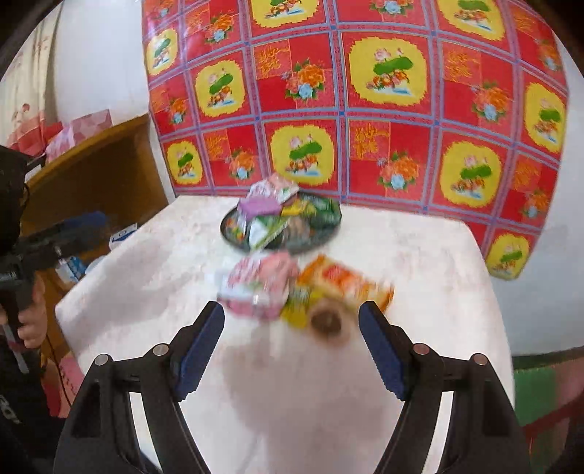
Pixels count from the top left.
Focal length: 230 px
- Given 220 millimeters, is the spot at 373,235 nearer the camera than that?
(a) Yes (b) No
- b
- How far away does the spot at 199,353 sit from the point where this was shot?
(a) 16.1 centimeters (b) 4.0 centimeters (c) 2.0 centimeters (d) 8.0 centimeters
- d
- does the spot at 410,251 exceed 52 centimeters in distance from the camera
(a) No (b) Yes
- a
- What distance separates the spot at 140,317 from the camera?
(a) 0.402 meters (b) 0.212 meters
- b
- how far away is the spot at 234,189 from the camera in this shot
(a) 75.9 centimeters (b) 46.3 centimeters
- b
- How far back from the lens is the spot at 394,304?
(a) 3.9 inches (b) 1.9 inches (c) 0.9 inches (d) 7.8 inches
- d
